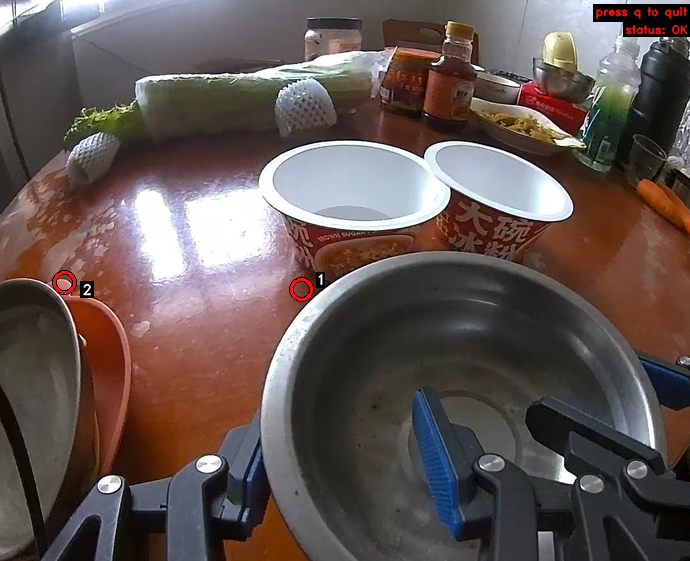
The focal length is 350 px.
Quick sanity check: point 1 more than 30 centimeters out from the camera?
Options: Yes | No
No
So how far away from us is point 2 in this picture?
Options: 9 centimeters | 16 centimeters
16 centimeters
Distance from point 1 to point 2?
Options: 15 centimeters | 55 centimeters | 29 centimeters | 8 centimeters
15 centimeters
